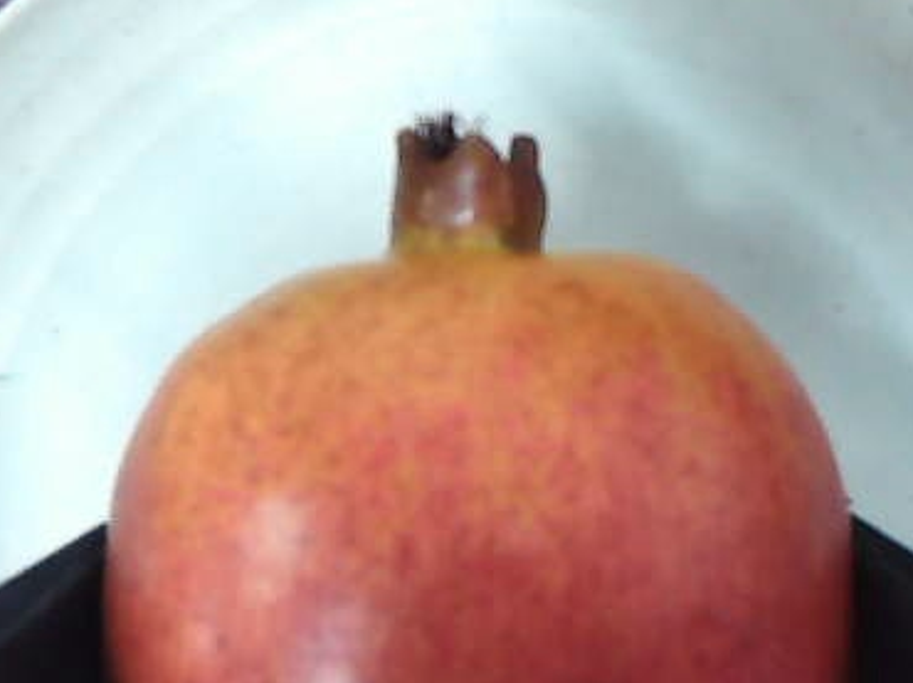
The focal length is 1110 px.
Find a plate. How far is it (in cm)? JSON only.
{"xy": [790, 85], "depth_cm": 16.7}
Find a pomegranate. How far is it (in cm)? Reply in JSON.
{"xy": [479, 578], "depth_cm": 8.6}
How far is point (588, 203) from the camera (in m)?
0.170
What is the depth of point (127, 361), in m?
0.176
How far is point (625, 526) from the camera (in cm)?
8.9
